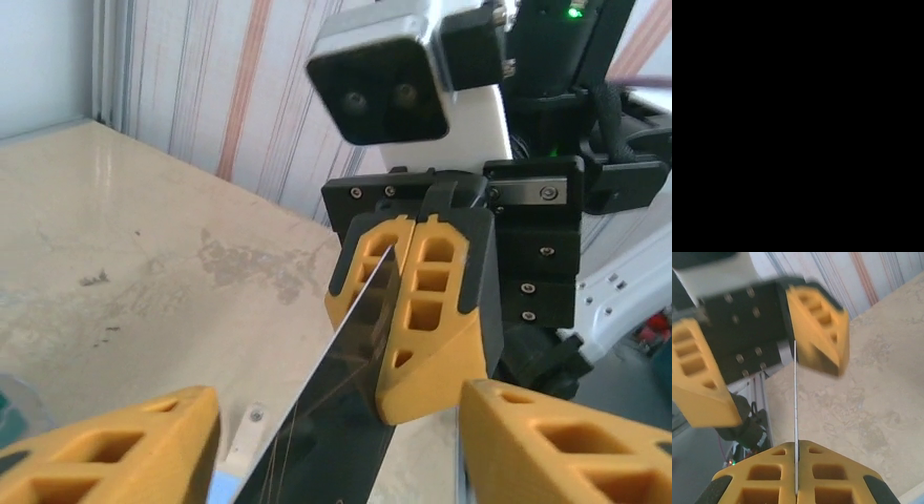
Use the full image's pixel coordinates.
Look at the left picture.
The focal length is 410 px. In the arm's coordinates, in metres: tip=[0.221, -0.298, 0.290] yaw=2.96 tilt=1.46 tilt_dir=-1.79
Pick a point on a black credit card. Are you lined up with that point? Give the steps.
Black credit card: at (336, 420)
Going straight down, the gripper lands at: (332, 403)
Offset right in the image ~ 0.003 m
Offset up in the image ~ 0.001 m
Image right, in the arm's axes = (cos(yaw), sin(yaw)) = (cos(2.96), sin(2.96)) = (-0.984, 0.181)
Image up, in the arm's axes = (-sin(yaw), cos(yaw)) = (-0.181, -0.984)
Move = offset right * image right + offset up * image up = 0.003 * (-0.984, 0.181) + 0.001 * (-0.181, -0.984) = (-0.003, 0.000) m
New position = tip + move = (0.221, -0.298) + (-0.003, 0.000) = (0.218, -0.298) m
Distance to move = sqrt((-0.003)**2 + 0.000**2) = 0.003 m
Lined up (within 0.02 m)? 0.003 < 0.02, so yes
